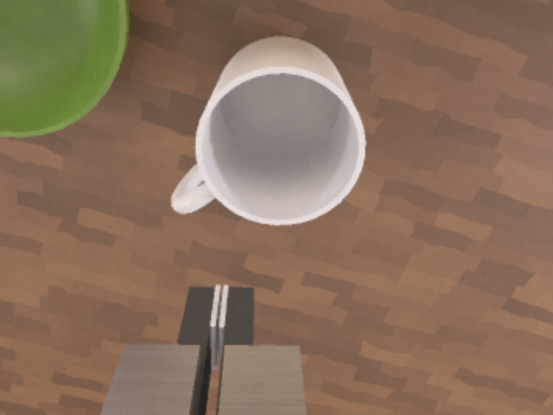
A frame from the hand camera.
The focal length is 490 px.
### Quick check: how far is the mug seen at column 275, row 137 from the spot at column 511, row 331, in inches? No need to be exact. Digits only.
10

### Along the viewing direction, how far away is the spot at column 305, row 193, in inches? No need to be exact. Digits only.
11

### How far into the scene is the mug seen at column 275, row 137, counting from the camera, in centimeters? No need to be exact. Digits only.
31

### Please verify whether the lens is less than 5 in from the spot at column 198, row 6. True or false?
false

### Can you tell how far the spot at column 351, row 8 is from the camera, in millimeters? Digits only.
277

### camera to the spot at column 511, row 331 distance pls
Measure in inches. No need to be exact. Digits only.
15

